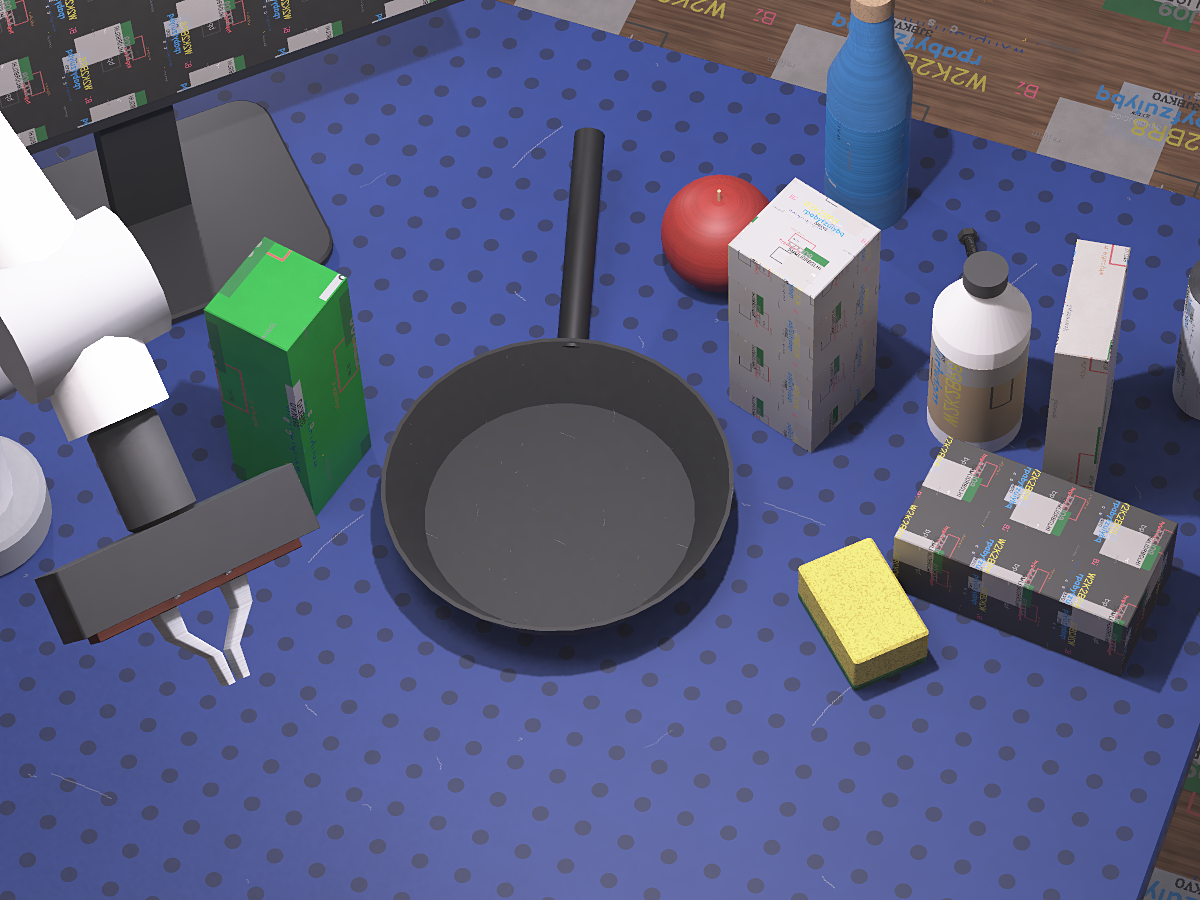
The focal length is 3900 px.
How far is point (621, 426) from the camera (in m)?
2.717
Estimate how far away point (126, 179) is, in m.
2.782
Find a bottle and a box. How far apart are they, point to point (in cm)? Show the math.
Bottle: at (979, 356), depth ≈ 260.2 cm
Box: at (289, 370), depth ≈ 254.2 cm
Gap in the image plane ≈ 45.6 cm
Depth gap = 260.2 - 254.2 = 6.0 cm
Distance = sqrt(gap in the image plane^2 + depth gap^2) = sqrt(45.6^2 + 6.0^2) = 46.0 cm
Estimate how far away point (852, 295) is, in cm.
260.6
